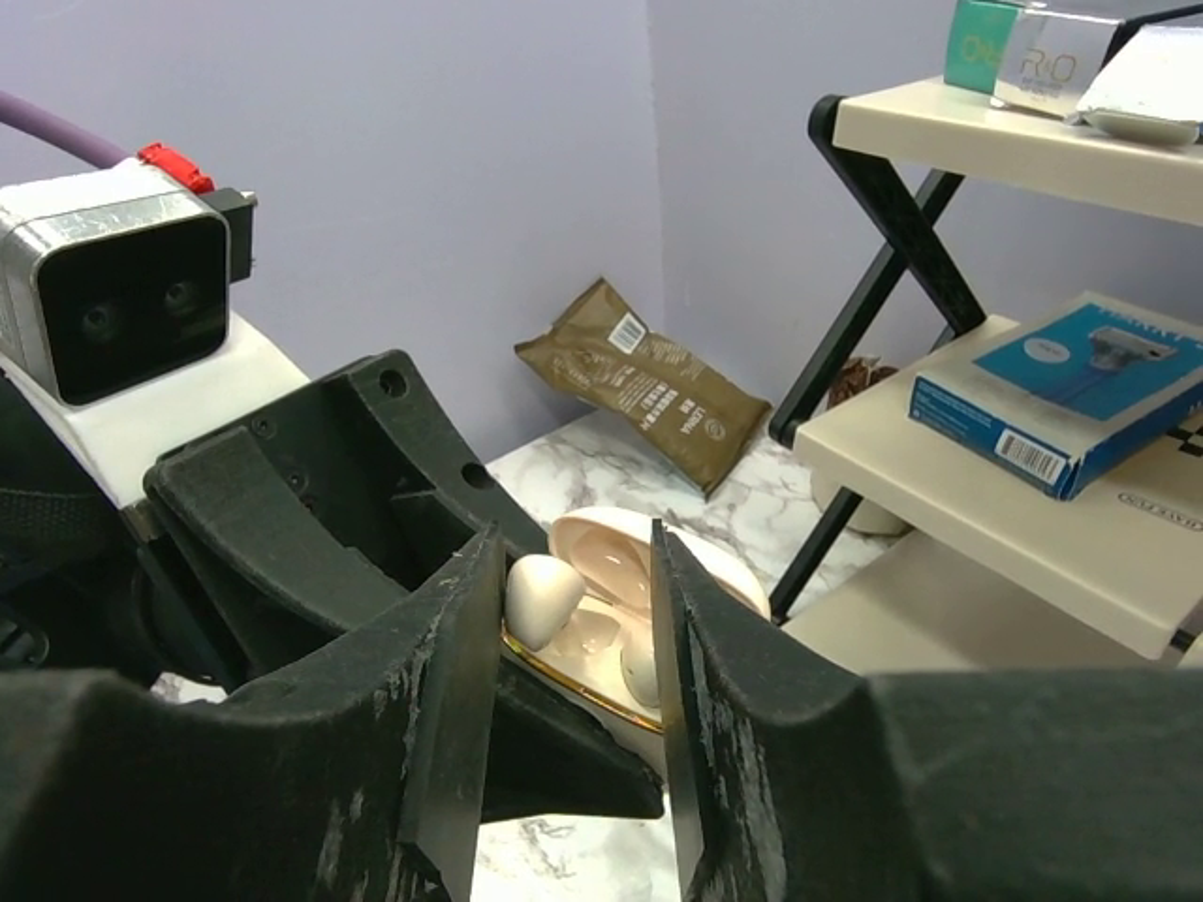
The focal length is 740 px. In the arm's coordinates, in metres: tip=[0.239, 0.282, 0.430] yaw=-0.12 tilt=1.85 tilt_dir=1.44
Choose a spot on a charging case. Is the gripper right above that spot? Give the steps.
Charging case: at (604, 544)
Going straight down, the gripper lands at: (582, 604)
Error right in the picture ≈ 0.005 m
Error up in the picture ≈ 0.010 m
Picture right, in the arm's axes = (cos(yaw), sin(yaw)) = (cos(-0.12), sin(-0.12)) = (0.993, -0.120)
Picture up, in the arm's axes = (-sin(yaw), cos(yaw)) = (0.120, 0.993)
Move = error right * picture right + error up * picture up = 0.005 * (0.993, -0.120) + 0.010 * (0.120, 0.993) = (0.006, 0.009) m
Target = tip + move = (0.239, 0.282) + (0.006, 0.009) = (0.245, 0.291) m
Length of the move = sqrt(0.006^2 + 0.009^2) = 0.011 m
Lined up (within 0.02 m)? 0.011 < 0.02, so yes
